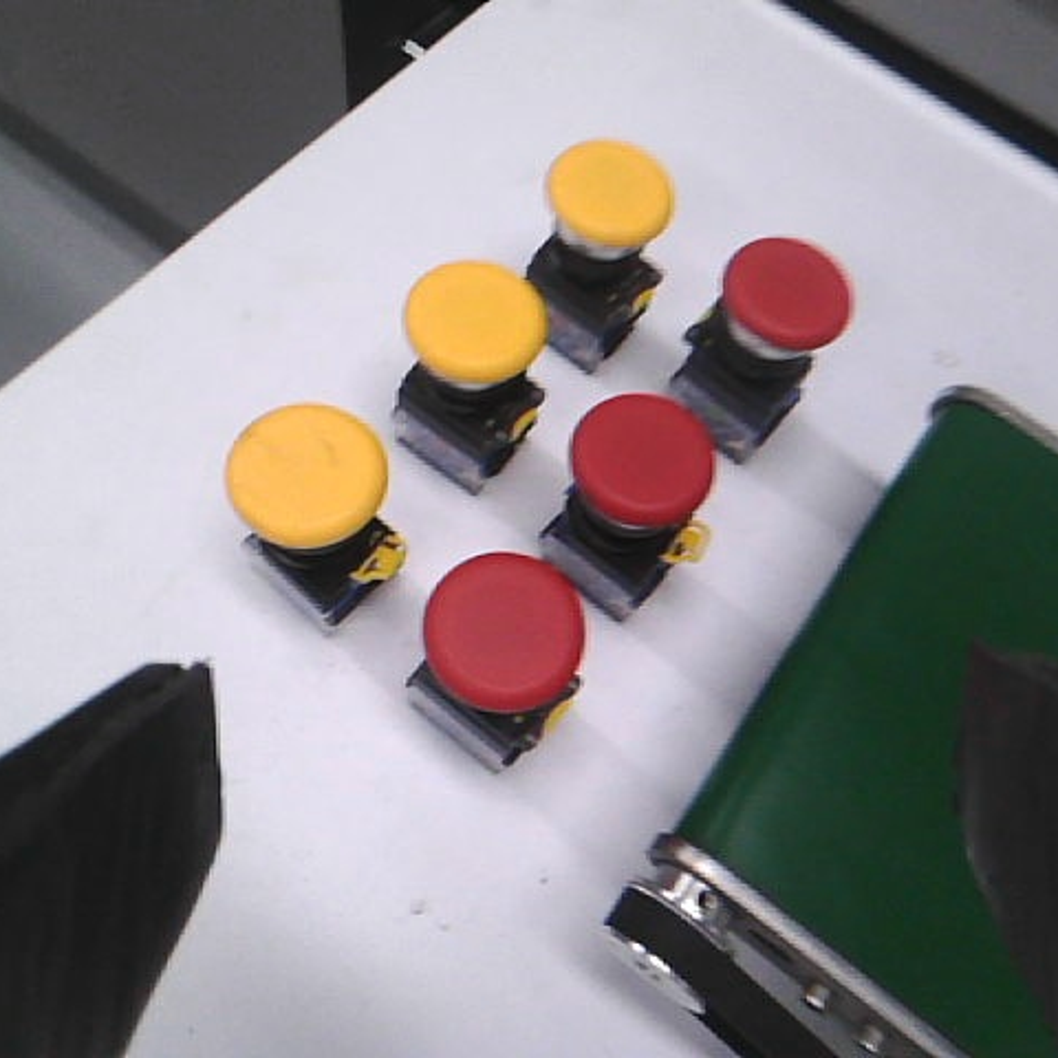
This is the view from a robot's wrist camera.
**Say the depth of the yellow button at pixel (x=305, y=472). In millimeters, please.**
Estimated at 260mm.

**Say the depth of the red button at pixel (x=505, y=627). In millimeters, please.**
Estimated at 249mm.

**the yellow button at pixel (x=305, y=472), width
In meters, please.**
0.037m or so.

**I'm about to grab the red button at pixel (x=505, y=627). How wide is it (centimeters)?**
I'd estimate 3.6cm.

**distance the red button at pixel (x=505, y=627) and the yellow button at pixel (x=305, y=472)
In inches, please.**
2.4in

